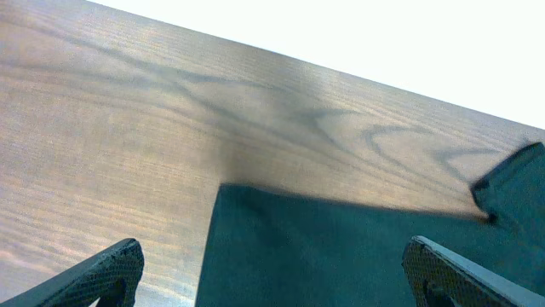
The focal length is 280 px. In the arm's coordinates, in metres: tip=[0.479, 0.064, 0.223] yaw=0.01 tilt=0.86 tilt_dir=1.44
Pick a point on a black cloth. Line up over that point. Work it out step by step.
Black cloth: pixel (301, 251)
Going straight down, the gripper lands at: (240, 262)
Error right in the picture ~ 0.070 m
Error up in the picture ~ 0.012 m
Picture right, in the arm's axes = (cos(yaw), sin(yaw)) = (cos(0.01), sin(0.01)) = (1.000, 0.010)
Picture up, in the arm's axes = (-sin(yaw), cos(yaw)) = (-0.010, 1.000)
Move = error right * picture right + error up * picture up = 0.070 * (1.000, 0.010) + 0.012 * (-0.010, 1.000) = (0.070, 0.013) m
Goal = tip + move = (0.479, 0.064) + (0.070, 0.013) = (0.549, 0.077) m
Distance to move = sqrt(0.070**2 + 0.013**2) = 0.071 m
Lined up before the move (within 0.02 m)? 0.071 >= 0.02, so no
